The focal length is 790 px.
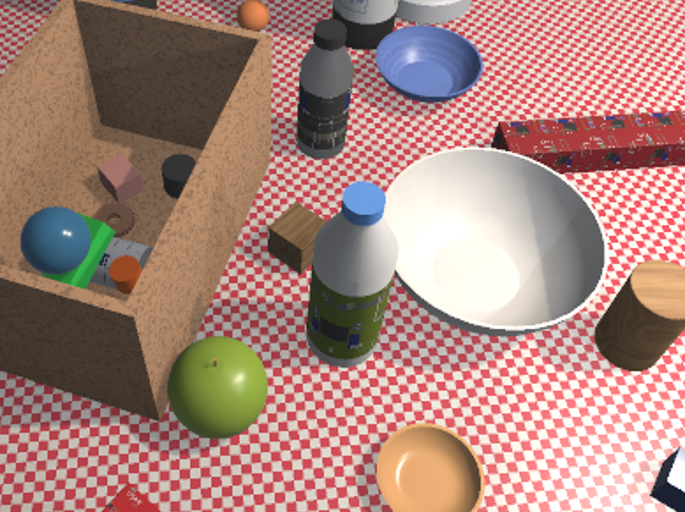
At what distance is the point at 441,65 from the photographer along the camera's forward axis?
917mm

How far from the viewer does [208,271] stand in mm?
677

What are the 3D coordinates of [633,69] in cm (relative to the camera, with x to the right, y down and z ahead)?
(33.9, -22.0, 94.4)

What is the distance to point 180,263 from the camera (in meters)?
0.583

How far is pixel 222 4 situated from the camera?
96.1cm

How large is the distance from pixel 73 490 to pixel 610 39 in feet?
2.574

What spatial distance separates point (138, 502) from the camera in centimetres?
52.9

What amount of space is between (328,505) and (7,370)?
0.289m

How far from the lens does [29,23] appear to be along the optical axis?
0.914 meters

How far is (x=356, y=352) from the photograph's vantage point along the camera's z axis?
67.3 centimetres

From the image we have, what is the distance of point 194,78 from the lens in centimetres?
73.2

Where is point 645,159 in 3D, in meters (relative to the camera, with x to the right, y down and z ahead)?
(0.311, -0.102, 0.841)

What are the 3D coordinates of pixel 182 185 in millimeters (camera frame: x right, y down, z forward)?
(-158, -69, 759)

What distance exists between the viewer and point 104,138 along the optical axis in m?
0.815
